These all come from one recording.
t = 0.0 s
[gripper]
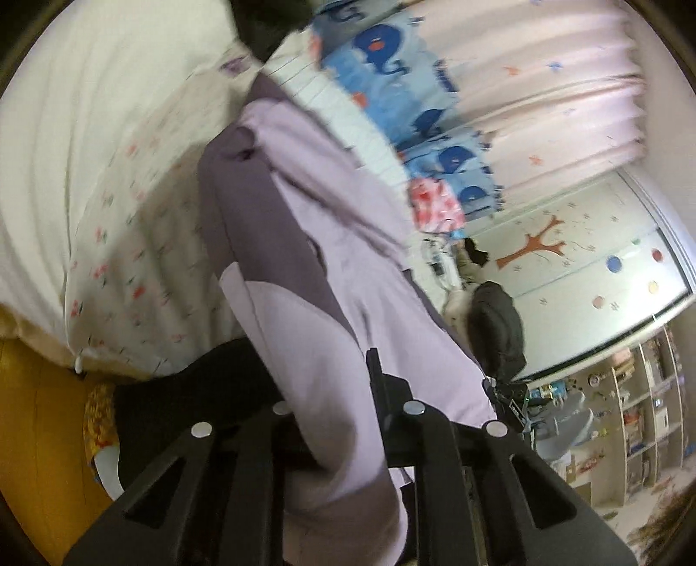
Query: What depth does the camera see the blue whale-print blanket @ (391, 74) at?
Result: The depth at the blue whale-print blanket @ (391, 74) is 90 centimeters.
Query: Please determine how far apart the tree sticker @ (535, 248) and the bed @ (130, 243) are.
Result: The vector from the tree sticker @ (535, 248) to the bed @ (130, 243) has a length of 217 centimeters.
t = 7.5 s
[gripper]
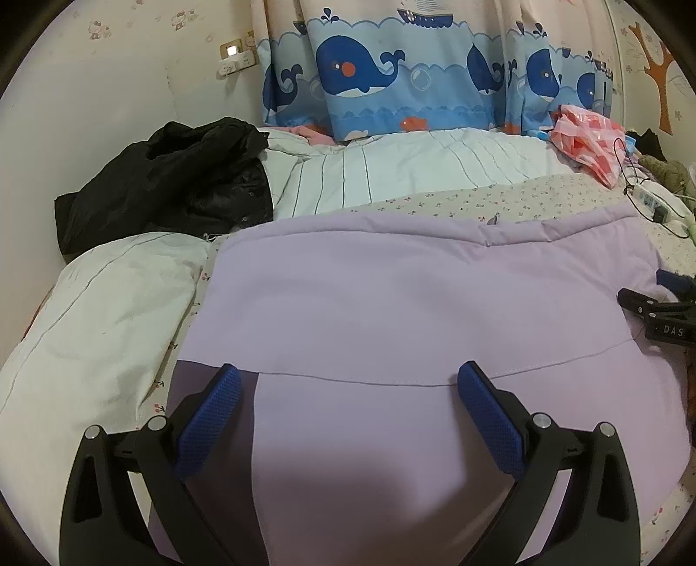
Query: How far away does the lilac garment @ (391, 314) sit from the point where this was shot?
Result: The lilac garment @ (391, 314) lies at roughly 16 centimeters from the camera.
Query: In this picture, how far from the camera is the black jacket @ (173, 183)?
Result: The distance from the camera to the black jacket @ (173, 183) is 38 centimeters.
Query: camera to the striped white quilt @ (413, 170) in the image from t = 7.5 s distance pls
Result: The photo places the striped white quilt @ (413, 170) in the image from t = 7.5 s at a depth of 56 centimeters.
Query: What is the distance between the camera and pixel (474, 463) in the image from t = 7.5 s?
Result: Measured from the camera, pixel (474, 463) in the image from t = 7.5 s is 9 centimeters away.
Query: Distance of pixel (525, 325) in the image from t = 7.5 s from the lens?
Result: The range from the camera to pixel (525, 325) in the image from t = 7.5 s is 15 centimeters.
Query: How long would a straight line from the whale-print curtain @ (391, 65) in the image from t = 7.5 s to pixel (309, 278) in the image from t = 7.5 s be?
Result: The direct distance between the whale-print curtain @ (391, 65) in the image from t = 7.5 s and pixel (309, 278) in the image from t = 7.5 s works out to 87 centimeters.
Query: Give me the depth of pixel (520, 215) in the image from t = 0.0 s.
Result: In camera coordinates, pixel (520, 215) in the image from t = 0.0 s has a depth of 177 centimeters.
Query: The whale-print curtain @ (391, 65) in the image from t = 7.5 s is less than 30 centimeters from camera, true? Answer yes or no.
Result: No
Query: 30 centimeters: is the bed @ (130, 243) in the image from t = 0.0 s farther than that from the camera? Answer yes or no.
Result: No
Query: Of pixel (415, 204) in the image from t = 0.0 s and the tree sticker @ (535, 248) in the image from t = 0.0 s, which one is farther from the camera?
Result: For the tree sticker @ (535, 248) in the image from t = 0.0 s versus pixel (415, 204) in the image from t = 0.0 s, the deeper object is the tree sticker @ (535, 248) in the image from t = 0.0 s.
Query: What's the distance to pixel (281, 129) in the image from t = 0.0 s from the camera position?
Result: The z-distance from the camera to pixel (281, 129) in the image from t = 0.0 s is 32 centimeters.
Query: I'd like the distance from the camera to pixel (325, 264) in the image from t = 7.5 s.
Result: The z-distance from the camera to pixel (325, 264) in the image from t = 7.5 s is 19 centimeters.
